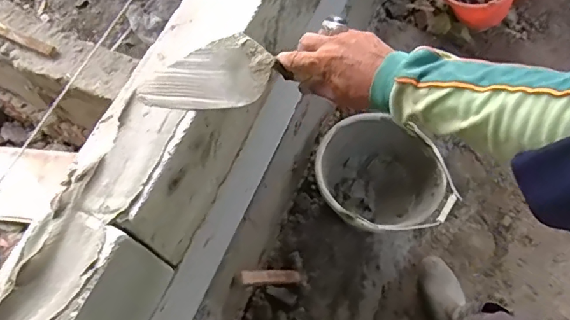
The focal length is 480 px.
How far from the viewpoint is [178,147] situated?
0.537 meters

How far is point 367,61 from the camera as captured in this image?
51.3 centimetres

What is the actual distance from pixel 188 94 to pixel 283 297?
2.561ft

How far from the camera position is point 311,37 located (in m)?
0.556

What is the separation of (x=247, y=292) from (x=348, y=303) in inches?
10.20

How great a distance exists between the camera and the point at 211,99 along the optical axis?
0.541 meters

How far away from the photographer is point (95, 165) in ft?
1.695

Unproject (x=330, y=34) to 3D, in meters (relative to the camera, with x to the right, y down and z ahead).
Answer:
(0.054, -0.147, 0.558)

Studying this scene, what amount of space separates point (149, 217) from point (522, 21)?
4.465 feet

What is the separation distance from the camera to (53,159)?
1.416 meters

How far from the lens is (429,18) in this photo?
4.750 feet

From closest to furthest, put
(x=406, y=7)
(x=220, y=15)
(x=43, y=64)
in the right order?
(x=220, y=15), (x=43, y=64), (x=406, y=7)

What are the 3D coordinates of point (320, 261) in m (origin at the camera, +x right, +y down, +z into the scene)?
(0.091, 0.263, 1.237)

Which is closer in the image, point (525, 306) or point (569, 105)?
point (569, 105)

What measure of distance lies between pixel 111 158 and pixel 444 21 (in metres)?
1.183

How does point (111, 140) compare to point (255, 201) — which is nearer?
point (111, 140)

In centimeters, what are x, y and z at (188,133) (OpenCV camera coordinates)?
(-11.0, -3.0, 54.7)

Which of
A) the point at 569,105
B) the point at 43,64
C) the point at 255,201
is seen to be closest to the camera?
the point at 569,105

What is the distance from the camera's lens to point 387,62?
50.5cm

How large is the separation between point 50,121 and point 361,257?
0.960m

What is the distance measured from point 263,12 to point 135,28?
103.1 cm

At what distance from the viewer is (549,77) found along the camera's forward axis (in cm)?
40.9

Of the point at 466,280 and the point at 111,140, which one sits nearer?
the point at 111,140
